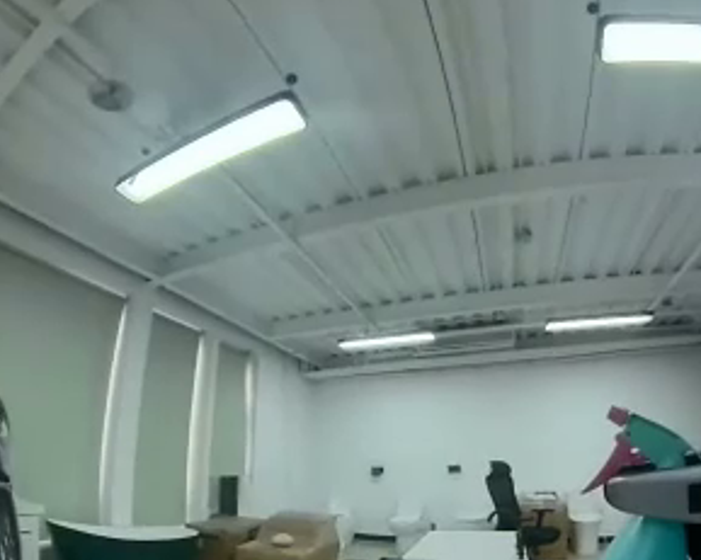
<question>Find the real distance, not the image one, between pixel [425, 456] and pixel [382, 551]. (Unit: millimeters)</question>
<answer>It comes to 1370 millimeters.</answer>
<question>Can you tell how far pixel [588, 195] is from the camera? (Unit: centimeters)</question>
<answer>Roughly 236.6 centimeters from the viewpoint.</answer>
